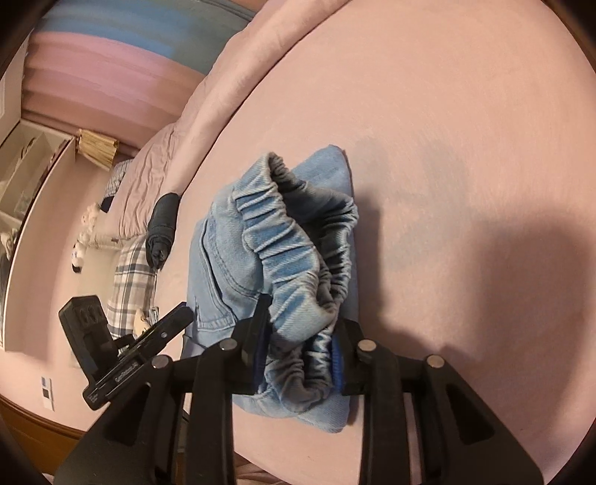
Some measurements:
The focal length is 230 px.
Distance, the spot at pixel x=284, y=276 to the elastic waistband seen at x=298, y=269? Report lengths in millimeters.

About 7 mm

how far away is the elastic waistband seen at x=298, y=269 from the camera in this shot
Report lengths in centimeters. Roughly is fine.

About 10 cm

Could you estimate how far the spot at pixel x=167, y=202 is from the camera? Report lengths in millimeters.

About 645 mm

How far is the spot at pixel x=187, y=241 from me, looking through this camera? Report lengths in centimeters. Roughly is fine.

About 47 cm

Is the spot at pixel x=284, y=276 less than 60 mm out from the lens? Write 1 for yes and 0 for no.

0

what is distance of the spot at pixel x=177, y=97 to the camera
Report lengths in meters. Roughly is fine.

About 0.97 m

